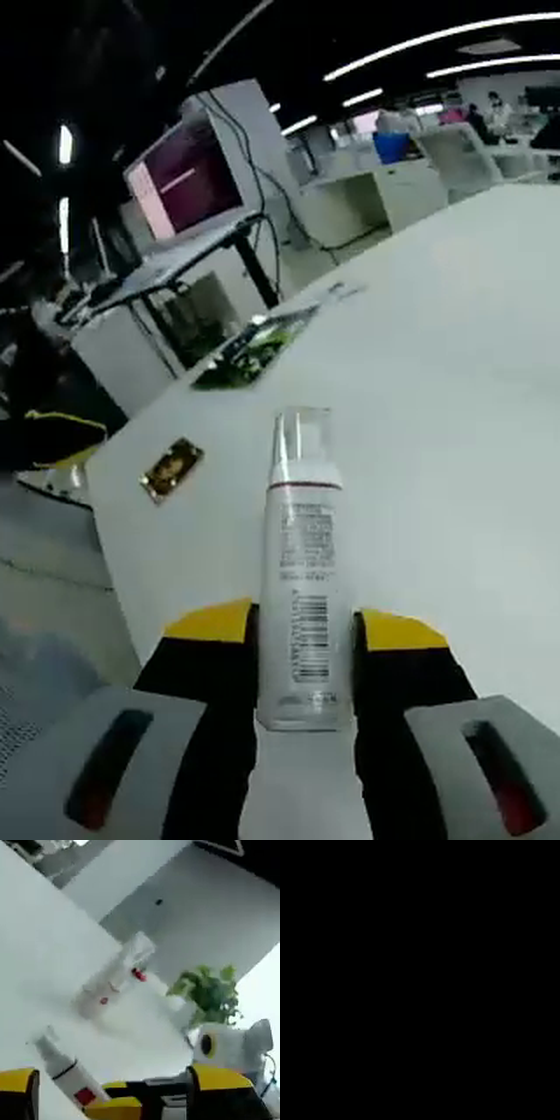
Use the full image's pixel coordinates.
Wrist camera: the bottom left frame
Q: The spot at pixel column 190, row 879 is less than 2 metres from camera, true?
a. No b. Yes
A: a.
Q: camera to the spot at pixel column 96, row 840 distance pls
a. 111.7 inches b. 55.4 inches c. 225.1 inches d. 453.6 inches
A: a.
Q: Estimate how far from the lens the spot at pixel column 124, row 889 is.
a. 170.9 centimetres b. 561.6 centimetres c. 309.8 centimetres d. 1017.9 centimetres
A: c.
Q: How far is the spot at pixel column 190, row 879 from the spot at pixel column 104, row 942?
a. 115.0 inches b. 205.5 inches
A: a.
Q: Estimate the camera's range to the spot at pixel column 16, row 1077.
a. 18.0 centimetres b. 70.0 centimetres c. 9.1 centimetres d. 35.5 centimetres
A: c.
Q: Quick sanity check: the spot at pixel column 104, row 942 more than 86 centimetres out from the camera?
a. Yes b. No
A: a.
